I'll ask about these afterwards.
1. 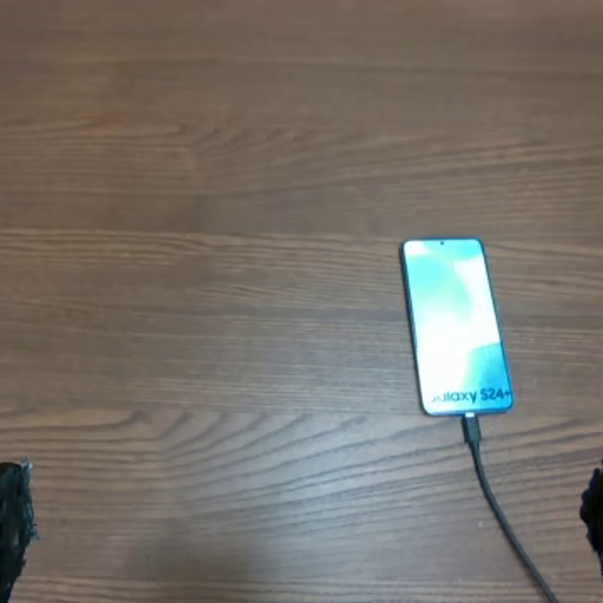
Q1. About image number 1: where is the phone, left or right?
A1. Right.

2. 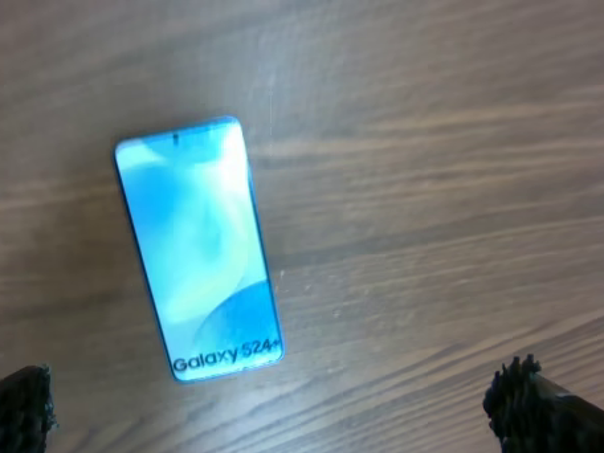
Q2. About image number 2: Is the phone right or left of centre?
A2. Left.

